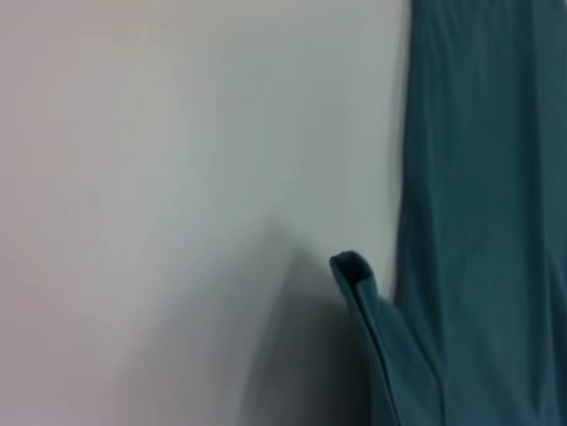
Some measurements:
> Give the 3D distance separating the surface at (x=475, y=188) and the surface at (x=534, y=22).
0.239 m.
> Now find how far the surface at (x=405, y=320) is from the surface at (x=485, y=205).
0.132 m.
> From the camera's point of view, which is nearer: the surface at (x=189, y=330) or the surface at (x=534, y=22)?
The surface at (x=189, y=330).
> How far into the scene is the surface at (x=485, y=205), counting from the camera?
0.386 m.
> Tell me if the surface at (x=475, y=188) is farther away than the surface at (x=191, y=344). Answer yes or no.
Yes.
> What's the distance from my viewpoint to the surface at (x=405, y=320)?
0.301 m.
